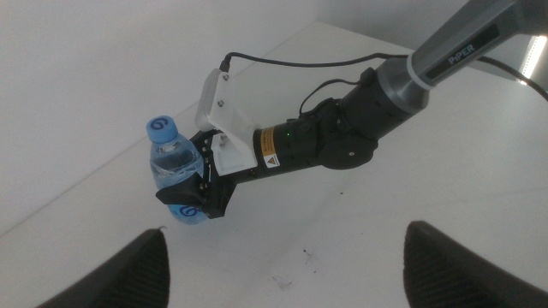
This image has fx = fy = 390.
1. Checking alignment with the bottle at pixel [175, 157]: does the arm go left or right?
left
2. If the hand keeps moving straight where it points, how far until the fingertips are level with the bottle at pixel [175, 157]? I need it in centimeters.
roughly 29.3 centimeters
